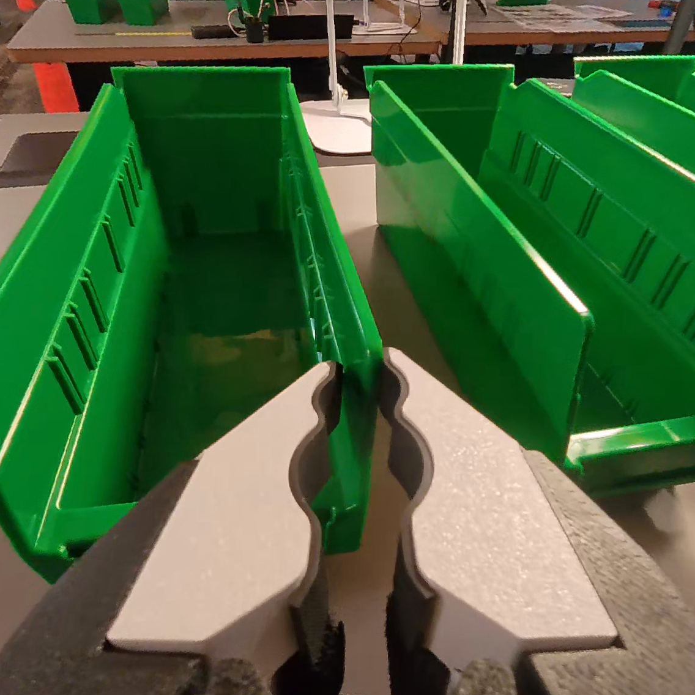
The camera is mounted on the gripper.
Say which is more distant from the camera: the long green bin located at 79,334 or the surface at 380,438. the surface at 380,438
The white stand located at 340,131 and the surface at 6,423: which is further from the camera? the white stand located at 340,131
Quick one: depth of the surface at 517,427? 18.6 cm
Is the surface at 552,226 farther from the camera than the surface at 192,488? yes
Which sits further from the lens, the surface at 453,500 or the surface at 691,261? the surface at 691,261
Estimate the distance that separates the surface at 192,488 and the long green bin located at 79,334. 12.0 cm
